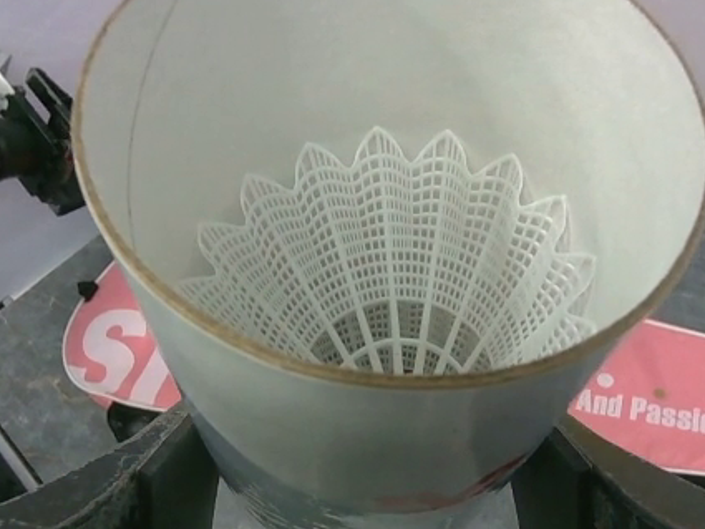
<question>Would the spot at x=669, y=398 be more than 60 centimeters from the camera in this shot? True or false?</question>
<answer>false</answer>
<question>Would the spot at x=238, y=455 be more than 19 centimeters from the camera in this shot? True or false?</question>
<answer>false</answer>
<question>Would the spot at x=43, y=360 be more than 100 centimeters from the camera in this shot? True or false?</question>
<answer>false</answer>
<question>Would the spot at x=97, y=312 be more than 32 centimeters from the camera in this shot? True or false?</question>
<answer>true</answer>
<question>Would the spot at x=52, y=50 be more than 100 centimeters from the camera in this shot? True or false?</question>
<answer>false</answer>
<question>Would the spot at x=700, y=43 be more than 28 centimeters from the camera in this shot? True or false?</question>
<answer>true</answer>
